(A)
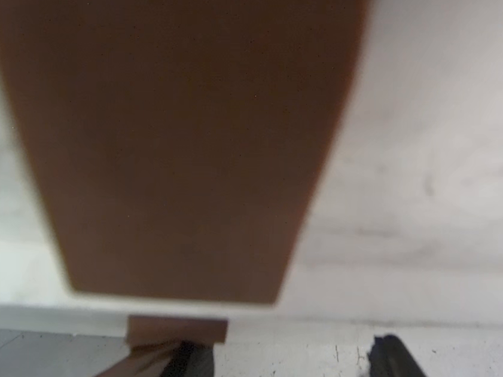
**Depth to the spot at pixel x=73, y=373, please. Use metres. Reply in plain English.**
The spot at pixel x=73, y=373 is at a depth of 0.210 meters.

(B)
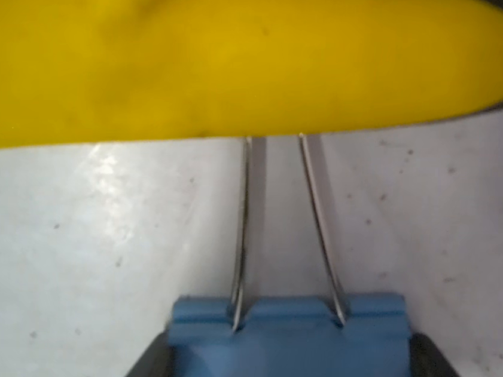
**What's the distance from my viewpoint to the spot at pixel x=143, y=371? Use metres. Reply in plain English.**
The distance between the lens and the spot at pixel x=143, y=371 is 0.088 meters.

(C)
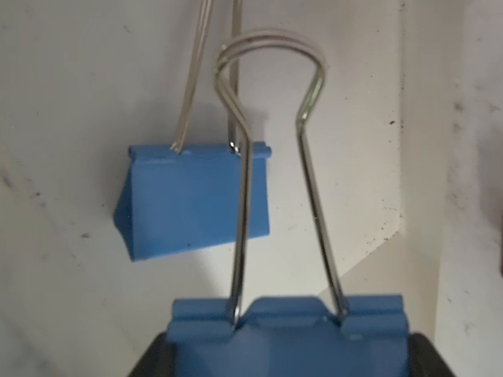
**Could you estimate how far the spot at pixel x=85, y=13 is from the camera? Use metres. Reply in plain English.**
The z-distance from the camera to the spot at pixel x=85, y=13 is 0.122 meters.

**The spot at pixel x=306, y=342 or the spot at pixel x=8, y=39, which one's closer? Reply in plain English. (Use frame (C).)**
For the spot at pixel x=8, y=39 versus the spot at pixel x=306, y=342, closer to the camera is the spot at pixel x=306, y=342.

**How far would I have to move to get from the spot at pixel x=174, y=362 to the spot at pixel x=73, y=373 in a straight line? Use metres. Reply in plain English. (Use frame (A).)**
The distance from the spot at pixel x=174, y=362 to the spot at pixel x=73, y=373 is 0.145 meters.

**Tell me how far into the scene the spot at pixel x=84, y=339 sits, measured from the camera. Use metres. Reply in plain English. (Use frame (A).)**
The camera's distance to the spot at pixel x=84, y=339 comes out to 0.215 meters.

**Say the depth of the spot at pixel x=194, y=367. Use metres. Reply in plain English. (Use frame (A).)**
The spot at pixel x=194, y=367 has a depth from the camera of 0.089 meters.

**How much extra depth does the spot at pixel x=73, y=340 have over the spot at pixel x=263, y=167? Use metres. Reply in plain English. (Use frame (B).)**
The depth of the spot at pixel x=73, y=340 exceeds that of the spot at pixel x=263, y=167 by 0.029 meters.

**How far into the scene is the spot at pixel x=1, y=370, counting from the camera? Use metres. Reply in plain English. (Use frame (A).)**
The range from the camera to the spot at pixel x=1, y=370 is 0.208 meters.

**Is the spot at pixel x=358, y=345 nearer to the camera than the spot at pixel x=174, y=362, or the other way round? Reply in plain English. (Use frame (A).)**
Of the spot at pixel x=174, y=362 and the spot at pixel x=358, y=345, the lower depth value goes to the spot at pixel x=174, y=362.

